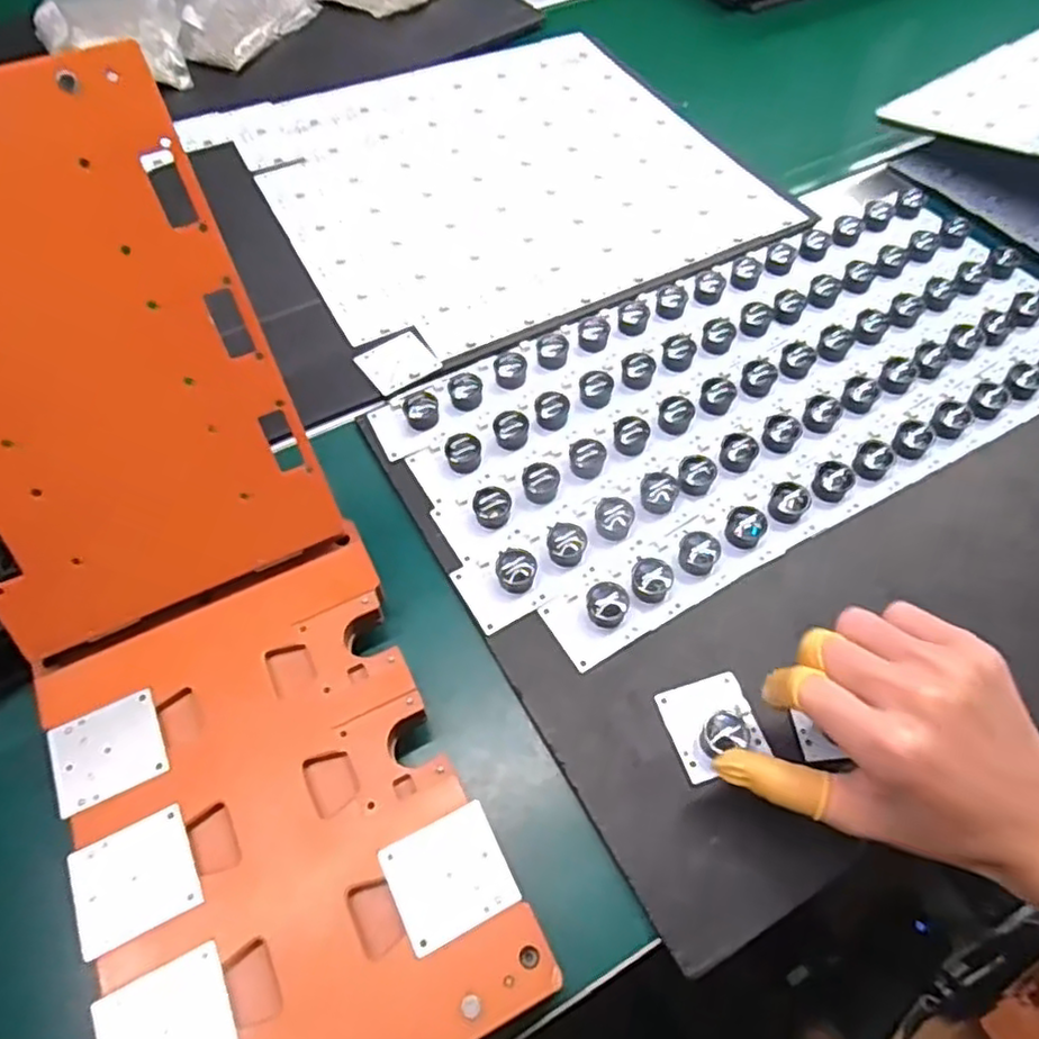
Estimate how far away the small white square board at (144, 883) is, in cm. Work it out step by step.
Edge pixels: (75, 912), (193, 854)
Real span ~ 5.6 cm
Apparent span = sqrt((193 - 75)**2 + (912 - 854)**2) = 131 px
Focal length ~ 730 px
Distance = focal length * real span / apparent span = 730 * 5.6 / 131 = 31.2 cm
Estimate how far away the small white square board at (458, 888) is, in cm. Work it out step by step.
Edge pixels: (395, 907), (501, 850)
Real span ~ 5.1 cm
Apparent span = sqrt((501 - 395)**2 + (907 - 850)**2) = 120 px
Distance = focal length * real span / apparent span = 730 * 5.1 / 120 = 31.0 cm
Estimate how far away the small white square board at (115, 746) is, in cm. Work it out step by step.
Edge pixels: (52, 776), (161, 728)
Real span ~ 5.5 cm
Apparent span = sqrt((161 - 52)**2 + (776 - 728)**2) = 119 px
Distance = focal length * real span / apparent span = 730 * 5.5 / 119 = 33.7 cm
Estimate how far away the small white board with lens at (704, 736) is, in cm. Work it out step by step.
Edge pixels: (671, 689), (712, 781)
Real span ~ 5.0 cm
Apparent span = sqrt((712 - 671)**2 + (781 - 689)**2) = 101 px
Distance = focal length * real span / apparent span = 730 * 5.0 / 101 = 36.1 cm
